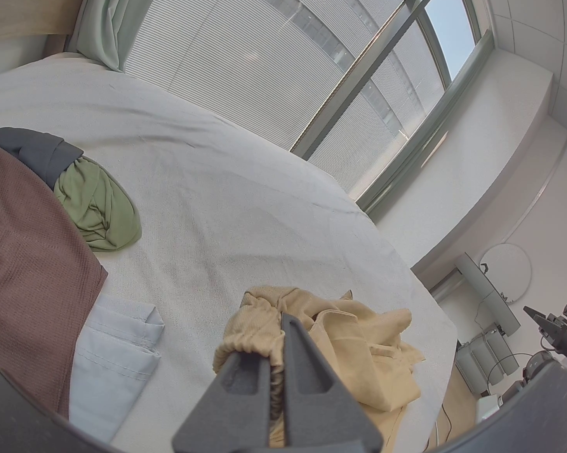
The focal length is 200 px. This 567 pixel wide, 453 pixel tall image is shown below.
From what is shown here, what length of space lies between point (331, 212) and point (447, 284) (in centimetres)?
216.7

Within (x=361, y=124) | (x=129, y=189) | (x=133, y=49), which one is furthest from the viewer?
(x=361, y=124)

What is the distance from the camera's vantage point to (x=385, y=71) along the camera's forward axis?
3.926 feet

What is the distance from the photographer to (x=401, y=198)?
1935mm

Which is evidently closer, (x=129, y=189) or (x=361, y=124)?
(x=129, y=189)

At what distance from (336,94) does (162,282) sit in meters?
1.58

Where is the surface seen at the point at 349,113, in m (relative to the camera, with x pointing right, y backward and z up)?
(0.518, -1.368, 0.859)

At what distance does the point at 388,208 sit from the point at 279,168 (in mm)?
1637

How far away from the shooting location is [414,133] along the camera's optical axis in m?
1.66

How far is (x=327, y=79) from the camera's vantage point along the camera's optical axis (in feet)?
3.98

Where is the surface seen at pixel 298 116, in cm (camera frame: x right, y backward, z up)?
(11.4, -134.7, 80.7)

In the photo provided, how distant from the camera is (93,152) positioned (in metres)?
0.25

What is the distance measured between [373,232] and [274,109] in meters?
1.02

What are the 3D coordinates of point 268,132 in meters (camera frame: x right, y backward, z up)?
(-0.106, -1.346, 0.674)

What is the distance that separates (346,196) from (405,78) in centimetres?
118.6

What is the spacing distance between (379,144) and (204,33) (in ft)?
5.51

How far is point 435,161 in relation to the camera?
5.625 ft

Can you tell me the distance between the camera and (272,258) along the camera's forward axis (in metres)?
0.38

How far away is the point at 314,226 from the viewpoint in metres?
0.61

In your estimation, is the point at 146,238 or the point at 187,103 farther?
the point at 187,103

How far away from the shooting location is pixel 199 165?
0.45 metres

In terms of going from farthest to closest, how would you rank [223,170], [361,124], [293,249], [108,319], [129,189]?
[361,124], [223,170], [293,249], [129,189], [108,319]

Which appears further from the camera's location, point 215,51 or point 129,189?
point 215,51
